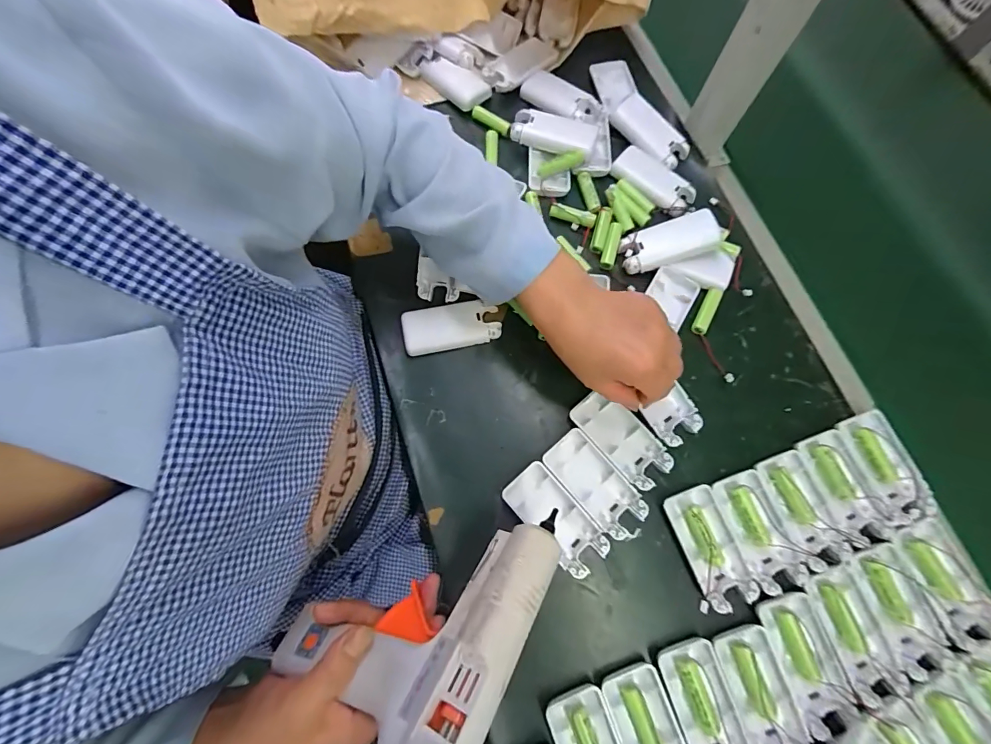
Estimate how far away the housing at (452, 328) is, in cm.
41.3
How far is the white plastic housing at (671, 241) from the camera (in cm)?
42.9
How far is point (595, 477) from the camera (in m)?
0.363
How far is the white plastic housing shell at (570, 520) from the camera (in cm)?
36.0
